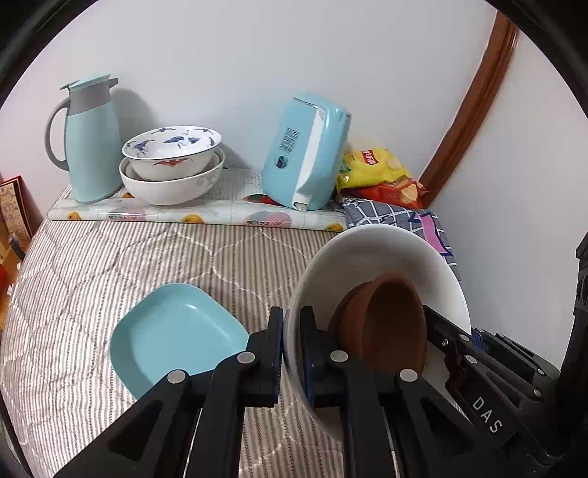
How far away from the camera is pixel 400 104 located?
0.41 m

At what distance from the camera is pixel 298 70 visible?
33.5cm

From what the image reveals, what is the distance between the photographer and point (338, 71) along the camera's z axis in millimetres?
341

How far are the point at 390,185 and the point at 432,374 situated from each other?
42.2 cm

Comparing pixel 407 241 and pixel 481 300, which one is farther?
pixel 481 300

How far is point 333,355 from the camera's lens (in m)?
0.08

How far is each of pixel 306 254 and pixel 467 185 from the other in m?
0.52

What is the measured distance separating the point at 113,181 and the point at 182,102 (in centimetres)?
20.8

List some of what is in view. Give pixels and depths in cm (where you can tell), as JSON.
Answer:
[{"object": "light blue square plate", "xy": [176, 335], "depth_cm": 22.7}, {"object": "patterned mat", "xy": [184, 213], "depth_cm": 32.8}, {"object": "mint thermos jug", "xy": [90, 143]}, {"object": "large white bowl", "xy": [371, 254], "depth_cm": 13.5}, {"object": "brown dish", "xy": [390, 324], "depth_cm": 12.5}]

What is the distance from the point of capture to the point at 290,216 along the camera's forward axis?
0.38 m

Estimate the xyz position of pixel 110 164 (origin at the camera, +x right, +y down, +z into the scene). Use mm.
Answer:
(-337, -172, 296)

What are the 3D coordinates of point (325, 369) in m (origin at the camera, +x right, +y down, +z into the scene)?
(0.013, 0.041, 0.074)

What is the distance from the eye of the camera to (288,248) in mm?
371

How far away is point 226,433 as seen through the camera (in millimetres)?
43

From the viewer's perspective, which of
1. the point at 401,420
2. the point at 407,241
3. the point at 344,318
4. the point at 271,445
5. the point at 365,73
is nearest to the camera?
the point at 401,420

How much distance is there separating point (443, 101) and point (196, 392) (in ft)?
2.35

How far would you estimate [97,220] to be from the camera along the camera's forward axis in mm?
289

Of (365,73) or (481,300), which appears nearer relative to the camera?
(365,73)
